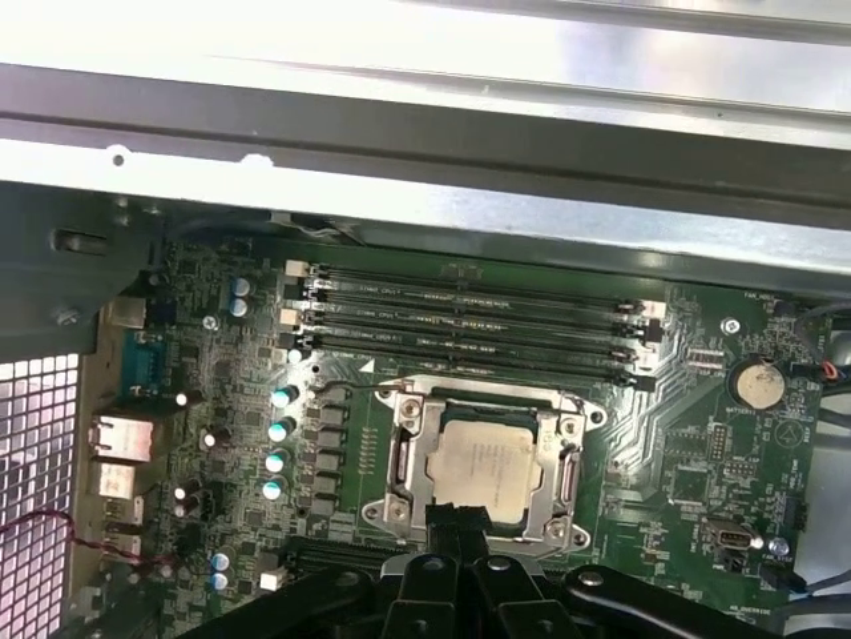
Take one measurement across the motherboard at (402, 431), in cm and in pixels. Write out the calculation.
Actual span ≈ 29.0 cm
Endpoints: (154, 438), (815, 422)
Apparent span = √((815 − 154)² + (438 − 422)²) = 661 px
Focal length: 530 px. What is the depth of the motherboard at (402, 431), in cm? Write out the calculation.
Distance from the camera = focal length × actual span ÷ apparent span = 530 × 29.0 ÷ 661 = 23.3 cm
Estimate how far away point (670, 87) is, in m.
0.245
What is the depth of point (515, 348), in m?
0.234
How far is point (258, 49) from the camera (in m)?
0.249
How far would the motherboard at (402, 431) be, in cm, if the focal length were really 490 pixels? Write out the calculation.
Distance from the camera = focal length × actual span ÷ apparent span = 490 × 29.0 ÷ 661 = 21.5 cm
